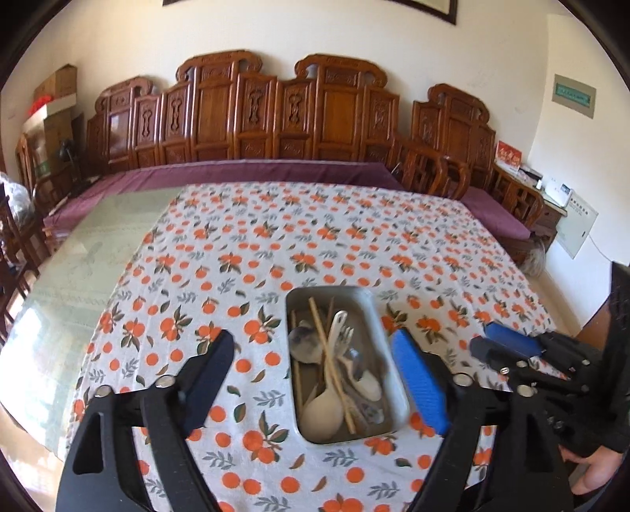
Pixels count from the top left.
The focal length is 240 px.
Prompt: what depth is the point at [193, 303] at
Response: Roughly 0.358 m from the viewpoint.

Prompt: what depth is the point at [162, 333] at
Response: Roughly 0.308 m from the viewpoint.

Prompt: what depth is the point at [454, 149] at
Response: Roughly 1.250 m from the viewpoint.

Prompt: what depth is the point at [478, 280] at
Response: Roughly 0.466 m from the viewpoint.

